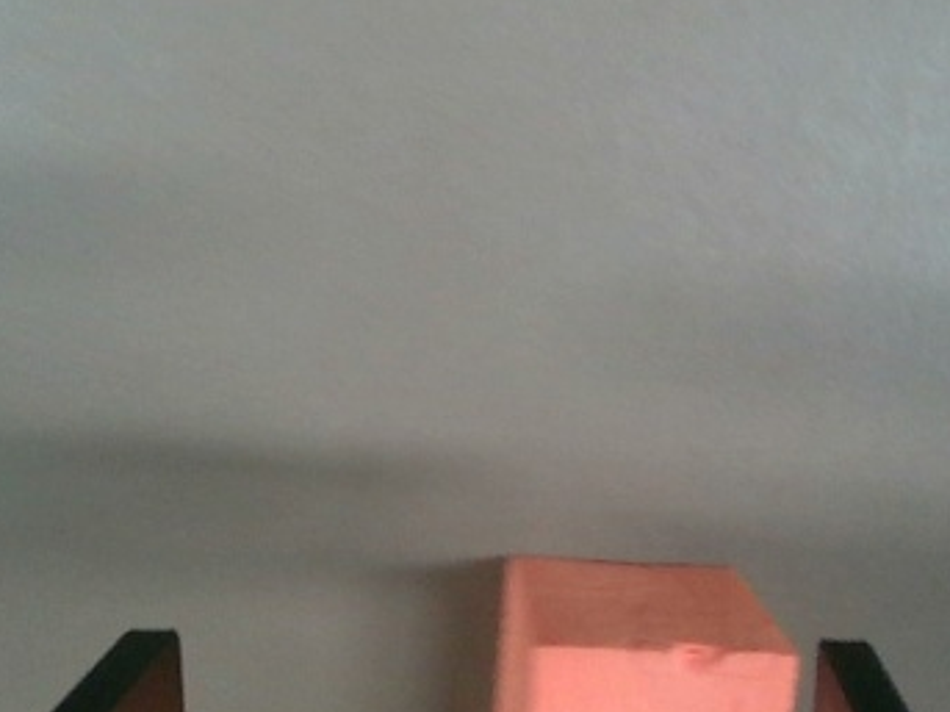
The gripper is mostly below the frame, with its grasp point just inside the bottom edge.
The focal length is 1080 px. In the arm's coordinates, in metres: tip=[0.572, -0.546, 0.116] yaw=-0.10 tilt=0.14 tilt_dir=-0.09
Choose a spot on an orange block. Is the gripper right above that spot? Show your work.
Orange block: at (643, 710)
Where the gripper would land: (465, 495)
Gap right in the picture ≈ 0.034 m
Gap up in the picture ≈ -0.033 m
Picture right, in the arm's axes = (cos(yaw), sin(yaw)) = (cos(-0.10), sin(-0.10)) = (0.995, -0.100)
Picture up, in the arm's axes = (-sin(yaw), cos(yaw)) = (0.100, 0.995)
Move = gap right × picture right + gap up × picture up = 0.034 × (0.995, -0.100) + (-0.033) × (0.100, 0.995) = (0.031, -0.036) m
Target = tip + move = (0.572, -0.546) + (0.031, -0.036) = (0.603, -0.582) m
Distance to move = √(0.031² + (-0.036)²) = 0.048 m
Lined up (within 0.02 m)? 0.048 ≥ 0.02, so no
